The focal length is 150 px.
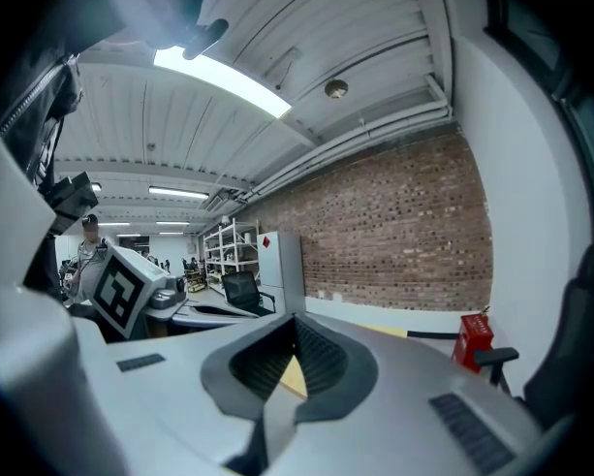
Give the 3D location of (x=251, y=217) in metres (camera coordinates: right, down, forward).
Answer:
(-1.162, -0.520, 3.609)

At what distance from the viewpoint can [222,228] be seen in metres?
3.649

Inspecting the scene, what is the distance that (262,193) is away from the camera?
285.4 centimetres

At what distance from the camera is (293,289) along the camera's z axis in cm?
219.8

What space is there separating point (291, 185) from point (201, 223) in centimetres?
352.2

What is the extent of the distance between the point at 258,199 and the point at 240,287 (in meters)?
2.254

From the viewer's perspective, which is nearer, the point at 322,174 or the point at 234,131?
the point at 234,131

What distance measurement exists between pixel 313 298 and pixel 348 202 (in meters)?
1.628

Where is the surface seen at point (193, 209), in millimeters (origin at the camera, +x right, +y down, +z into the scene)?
(-2939, -801, 3599)

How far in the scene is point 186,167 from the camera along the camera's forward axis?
209.6cm

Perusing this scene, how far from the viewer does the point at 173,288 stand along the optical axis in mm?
140

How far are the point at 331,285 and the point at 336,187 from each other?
1.466 metres

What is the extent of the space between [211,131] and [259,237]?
1667mm

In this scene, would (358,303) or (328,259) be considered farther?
(328,259)

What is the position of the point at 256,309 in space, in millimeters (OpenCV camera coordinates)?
(-540, 954, 1788)

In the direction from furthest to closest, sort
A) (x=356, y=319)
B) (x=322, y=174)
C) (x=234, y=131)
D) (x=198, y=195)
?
(x=198, y=195)
(x=322, y=174)
(x=356, y=319)
(x=234, y=131)

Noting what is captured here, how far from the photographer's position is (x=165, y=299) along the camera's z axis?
0.115 meters

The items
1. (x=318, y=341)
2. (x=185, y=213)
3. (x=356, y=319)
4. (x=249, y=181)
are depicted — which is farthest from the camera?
(x=185, y=213)

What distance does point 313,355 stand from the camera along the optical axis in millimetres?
80

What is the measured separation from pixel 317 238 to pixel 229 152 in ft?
6.472

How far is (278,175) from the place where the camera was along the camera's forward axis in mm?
2278

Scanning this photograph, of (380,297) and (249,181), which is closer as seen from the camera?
(380,297)

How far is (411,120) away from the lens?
1.064 m
